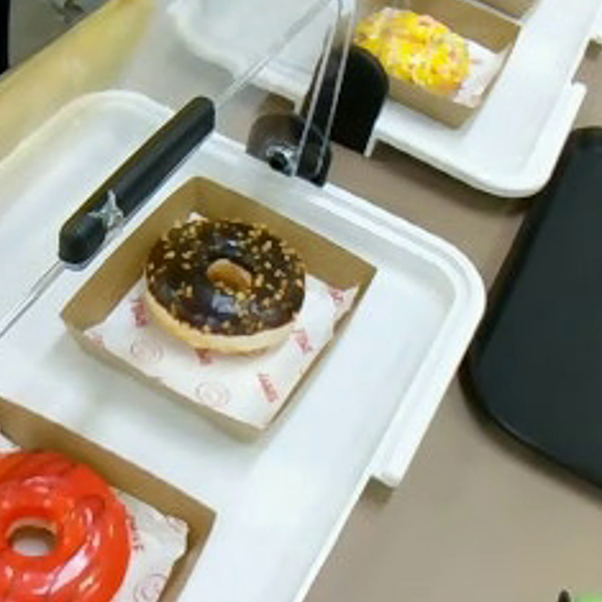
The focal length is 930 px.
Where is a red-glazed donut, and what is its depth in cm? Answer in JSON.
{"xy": [60, 590], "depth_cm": 39.3}
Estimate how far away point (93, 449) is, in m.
0.445
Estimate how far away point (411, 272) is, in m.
0.577
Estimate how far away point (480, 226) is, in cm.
62.9
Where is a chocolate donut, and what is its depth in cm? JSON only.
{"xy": [224, 283], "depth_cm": 52.4}
